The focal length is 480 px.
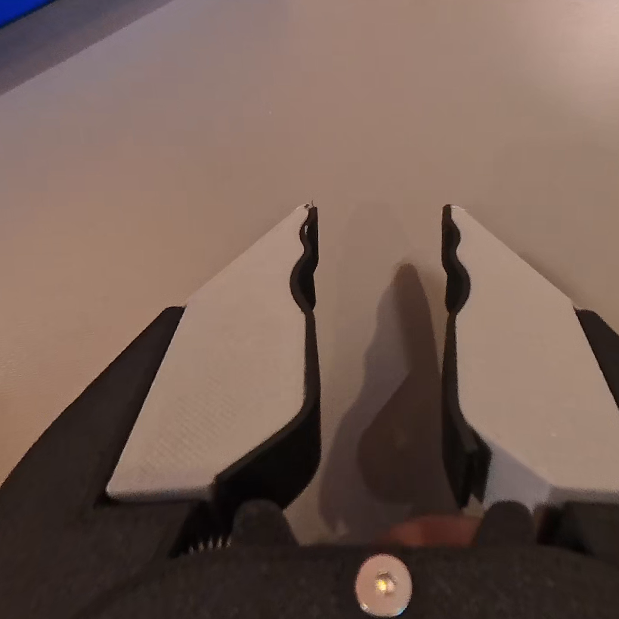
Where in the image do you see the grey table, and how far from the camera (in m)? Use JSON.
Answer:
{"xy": [428, 86], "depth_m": 0.210}

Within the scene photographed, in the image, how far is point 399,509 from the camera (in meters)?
0.15

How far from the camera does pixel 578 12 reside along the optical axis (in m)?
0.21

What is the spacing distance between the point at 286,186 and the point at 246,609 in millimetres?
173

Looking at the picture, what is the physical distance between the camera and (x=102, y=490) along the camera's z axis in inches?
2.78

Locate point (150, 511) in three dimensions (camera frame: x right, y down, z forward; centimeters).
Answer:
(-1.9, 2.4, 6.7)

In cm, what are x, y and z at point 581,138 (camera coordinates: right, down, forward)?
(11.7, -7.4, 18.4)

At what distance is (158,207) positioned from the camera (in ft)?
0.70

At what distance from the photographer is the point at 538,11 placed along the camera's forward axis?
0.703ft

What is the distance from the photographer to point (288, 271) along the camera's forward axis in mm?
105

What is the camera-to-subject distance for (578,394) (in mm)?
72

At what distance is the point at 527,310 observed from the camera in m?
0.09
